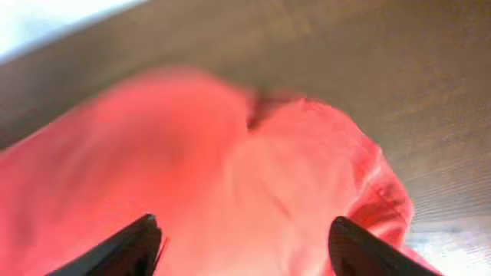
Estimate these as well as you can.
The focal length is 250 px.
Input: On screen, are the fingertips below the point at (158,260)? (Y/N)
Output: N.
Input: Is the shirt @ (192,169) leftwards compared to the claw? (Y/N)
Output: Y.
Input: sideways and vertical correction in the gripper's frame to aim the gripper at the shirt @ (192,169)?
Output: Left: 62 millimetres, then down: 88 millimetres.
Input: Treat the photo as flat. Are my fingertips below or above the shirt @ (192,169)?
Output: Below.
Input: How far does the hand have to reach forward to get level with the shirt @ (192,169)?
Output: Approximately 185 millimetres.
